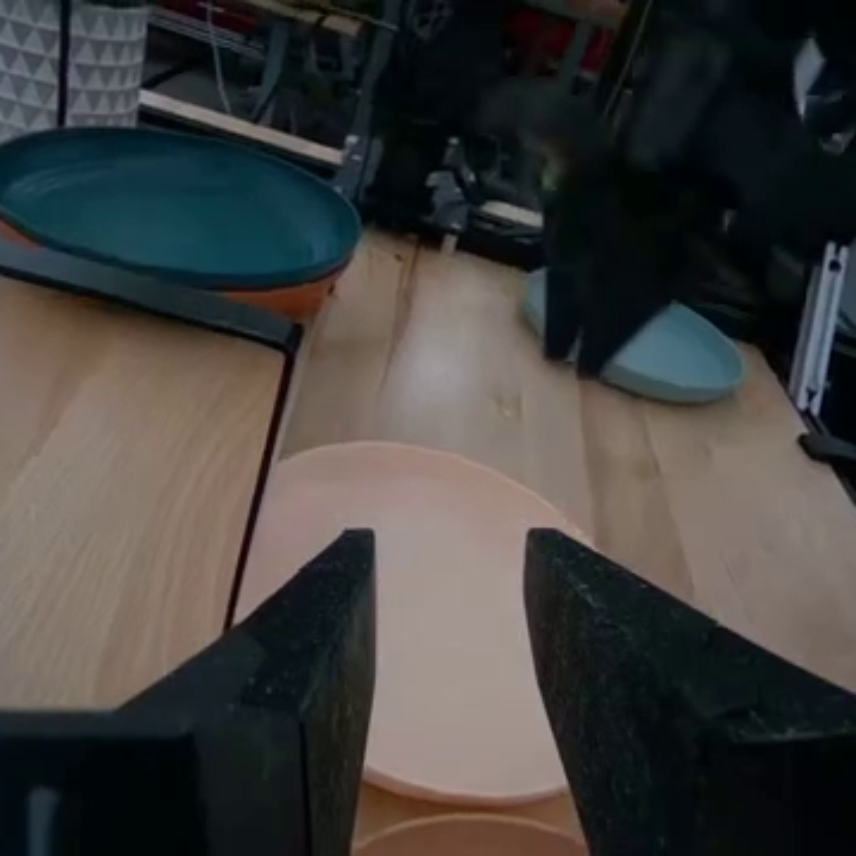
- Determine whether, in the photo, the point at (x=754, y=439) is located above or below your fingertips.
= Above.
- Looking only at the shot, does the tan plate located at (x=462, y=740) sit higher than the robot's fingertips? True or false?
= False.
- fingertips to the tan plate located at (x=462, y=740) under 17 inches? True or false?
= True.
